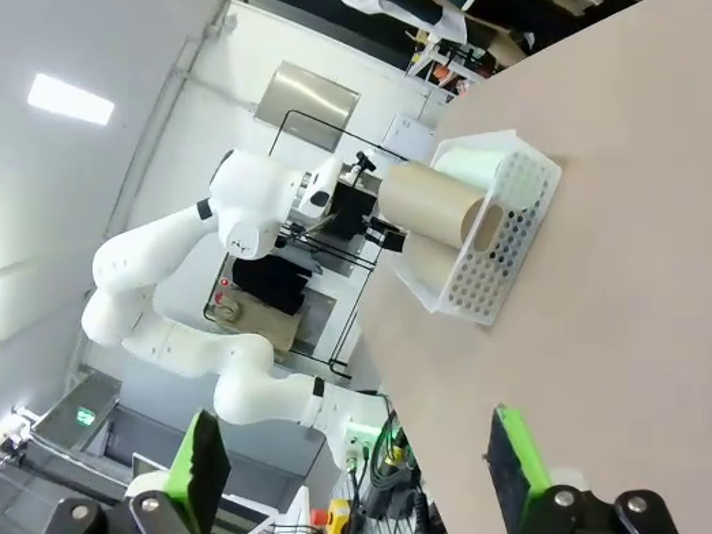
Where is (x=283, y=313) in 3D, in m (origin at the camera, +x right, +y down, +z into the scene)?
(-0.604, 0.394, 4.117)

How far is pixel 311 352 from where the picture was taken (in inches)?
169.89

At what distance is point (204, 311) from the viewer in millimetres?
4186

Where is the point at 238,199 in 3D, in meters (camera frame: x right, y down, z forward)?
(-0.170, -0.098, 0.702)

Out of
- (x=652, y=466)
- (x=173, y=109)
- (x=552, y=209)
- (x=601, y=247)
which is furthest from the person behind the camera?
(x=173, y=109)

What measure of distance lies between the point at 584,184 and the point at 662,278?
174mm

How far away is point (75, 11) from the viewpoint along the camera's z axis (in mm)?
1943

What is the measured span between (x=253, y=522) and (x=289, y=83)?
369.2 cm

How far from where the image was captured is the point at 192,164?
4019 millimetres

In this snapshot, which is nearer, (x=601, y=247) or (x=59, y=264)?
(x=601, y=247)

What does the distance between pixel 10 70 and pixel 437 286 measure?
7.026ft

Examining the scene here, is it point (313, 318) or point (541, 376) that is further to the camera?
point (313, 318)

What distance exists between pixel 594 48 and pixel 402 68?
391.7 centimetres

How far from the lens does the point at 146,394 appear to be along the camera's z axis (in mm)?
4101

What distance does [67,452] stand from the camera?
10.235 feet

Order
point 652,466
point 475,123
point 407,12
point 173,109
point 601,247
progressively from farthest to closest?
point 173,109
point 407,12
point 475,123
point 601,247
point 652,466

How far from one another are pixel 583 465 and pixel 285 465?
4.53m

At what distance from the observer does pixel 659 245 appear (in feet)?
1.06

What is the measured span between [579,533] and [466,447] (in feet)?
1.36

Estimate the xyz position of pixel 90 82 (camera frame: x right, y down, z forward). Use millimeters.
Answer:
(-1536, -1075, 2454)

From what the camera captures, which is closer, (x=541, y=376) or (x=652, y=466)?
(x=652, y=466)

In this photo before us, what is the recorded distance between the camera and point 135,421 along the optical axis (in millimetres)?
4244

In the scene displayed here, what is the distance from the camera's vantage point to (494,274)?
51.5 centimetres
